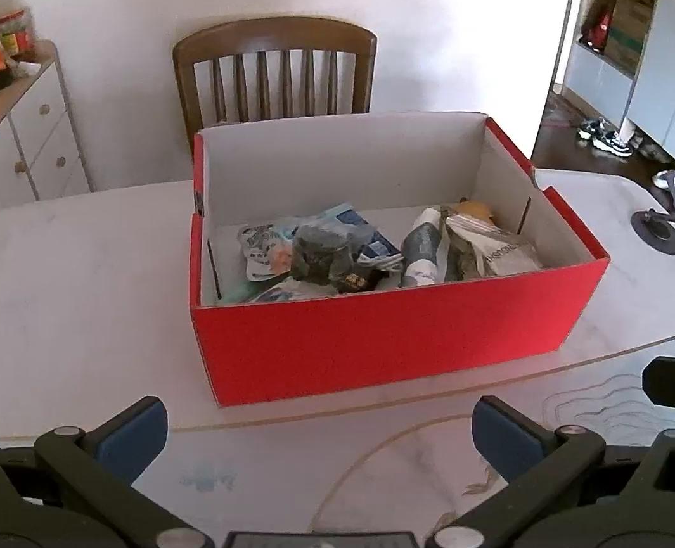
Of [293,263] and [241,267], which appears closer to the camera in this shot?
[293,263]

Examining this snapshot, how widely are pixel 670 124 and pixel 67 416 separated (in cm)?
266.1

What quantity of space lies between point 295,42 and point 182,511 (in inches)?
38.74

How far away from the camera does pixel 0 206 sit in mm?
650

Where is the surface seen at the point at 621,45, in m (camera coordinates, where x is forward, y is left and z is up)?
(2.115, -1.619, 1.304)

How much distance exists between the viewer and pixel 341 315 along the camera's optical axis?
26.7 cm

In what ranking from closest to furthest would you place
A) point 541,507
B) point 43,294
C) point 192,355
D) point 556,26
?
point 541,507
point 192,355
point 43,294
point 556,26

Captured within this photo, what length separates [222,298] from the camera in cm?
39.3

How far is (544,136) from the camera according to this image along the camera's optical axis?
2.362 metres

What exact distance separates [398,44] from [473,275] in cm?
92.5

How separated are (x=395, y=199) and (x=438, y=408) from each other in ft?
0.761

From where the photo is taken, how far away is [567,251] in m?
0.338

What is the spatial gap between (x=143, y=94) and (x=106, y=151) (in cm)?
19.1

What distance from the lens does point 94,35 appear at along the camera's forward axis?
88.9 cm

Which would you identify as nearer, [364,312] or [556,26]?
[364,312]

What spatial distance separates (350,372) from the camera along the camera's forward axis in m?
0.319

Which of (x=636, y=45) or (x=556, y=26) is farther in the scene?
(x=636, y=45)

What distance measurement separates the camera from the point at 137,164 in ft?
3.792

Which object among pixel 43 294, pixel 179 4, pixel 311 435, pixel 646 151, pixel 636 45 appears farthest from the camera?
pixel 646 151

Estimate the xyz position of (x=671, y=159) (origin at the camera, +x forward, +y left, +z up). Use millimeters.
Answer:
(2049, -1808, 626)

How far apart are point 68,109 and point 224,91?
39.5 cm

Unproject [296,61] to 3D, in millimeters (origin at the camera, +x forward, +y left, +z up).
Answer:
(1040, 94, 503)

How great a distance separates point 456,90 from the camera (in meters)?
1.184
